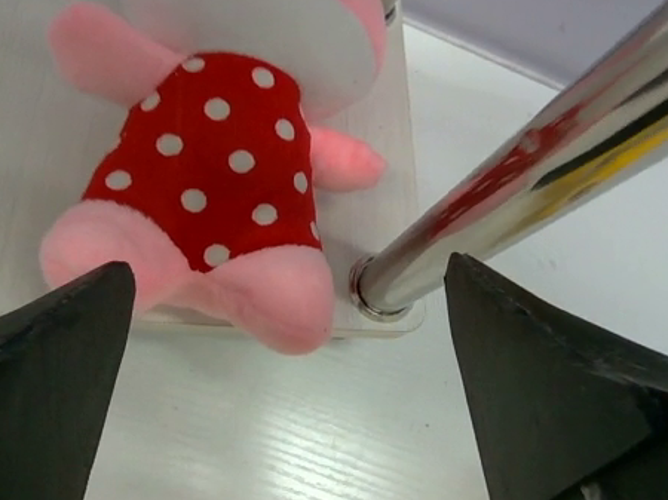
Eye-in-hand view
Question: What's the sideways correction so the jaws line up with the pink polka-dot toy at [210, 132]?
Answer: 0.027 m left

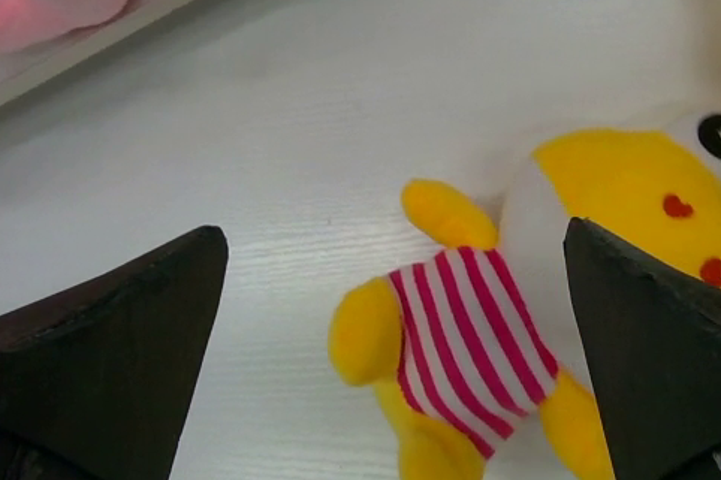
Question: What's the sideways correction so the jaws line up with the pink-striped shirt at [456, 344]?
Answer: 0.022 m right

